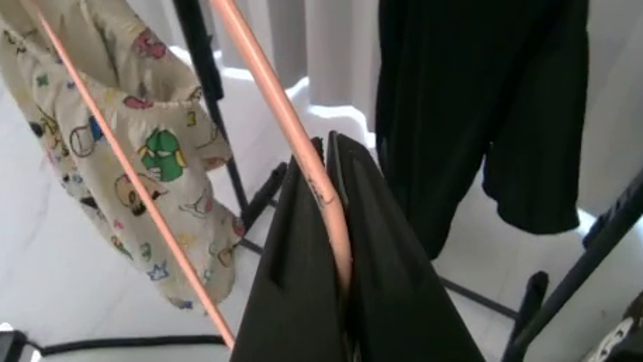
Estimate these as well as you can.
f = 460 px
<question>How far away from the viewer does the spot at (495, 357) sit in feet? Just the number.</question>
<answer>3.4</answer>
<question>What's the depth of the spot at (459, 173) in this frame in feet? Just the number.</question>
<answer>1.7</answer>
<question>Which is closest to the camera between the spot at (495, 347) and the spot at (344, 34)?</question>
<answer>spot at (495, 347)</answer>
